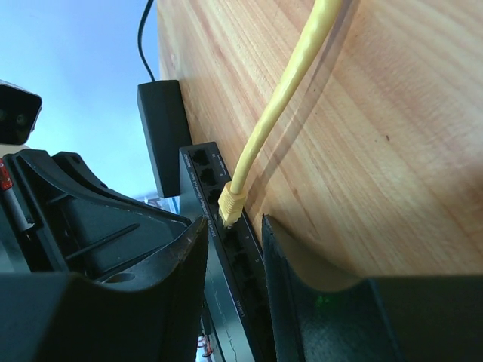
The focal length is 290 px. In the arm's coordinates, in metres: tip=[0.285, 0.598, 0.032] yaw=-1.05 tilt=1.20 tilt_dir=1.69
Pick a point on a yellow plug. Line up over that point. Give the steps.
Yellow plug: pixel (230, 201)
Going straight down, the gripper lands at: (236, 219)
Offset right in the image ≈ -0.002 m
Offset up in the image ≈ 0.011 m
Image right, in the arm's axes = (cos(yaw), sin(yaw)) = (cos(-1.05), sin(-1.05)) = (0.498, -0.867)
Image up, in the arm's axes = (-sin(yaw), cos(yaw)) = (0.867, 0.498)
Move = offset right × image right + offset up × image up = -0.002 × (0.498, -0.867) + 0.011 × (0.867, 0.498) = (0.009, 0.007) m
Target = tip + move = (0.285, 0.598) + (0.009, 0.007) = (0.294, 0.605) m
Length of the move = √(0.009² + 0.007²) = 0.011 m
Lined up already (within 0.02 m)? 0.011 < 0.02, so yes
